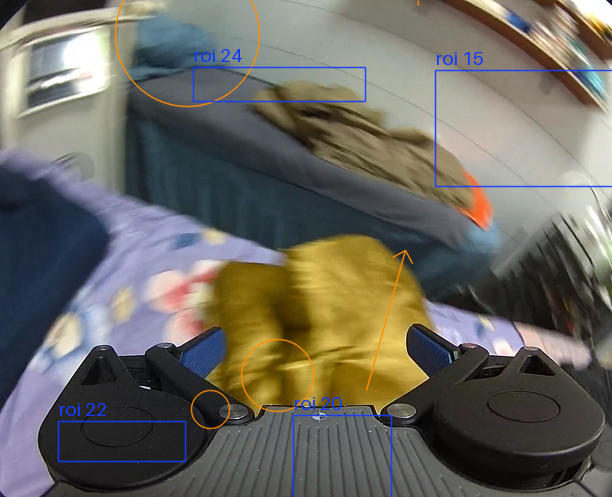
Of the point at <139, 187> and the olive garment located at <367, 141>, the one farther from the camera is the point at <139, 187>.
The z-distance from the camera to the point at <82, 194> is 0.374m.
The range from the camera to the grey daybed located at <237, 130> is 0.800m.
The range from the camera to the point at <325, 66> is 1.167m.
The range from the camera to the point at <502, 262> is 1.348m.
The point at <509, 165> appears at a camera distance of 1.093m.
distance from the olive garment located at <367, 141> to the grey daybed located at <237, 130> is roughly 0.399m
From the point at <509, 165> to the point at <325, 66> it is 1.022m.
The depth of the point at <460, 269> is 0.828m.
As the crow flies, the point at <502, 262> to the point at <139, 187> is 1.856m.
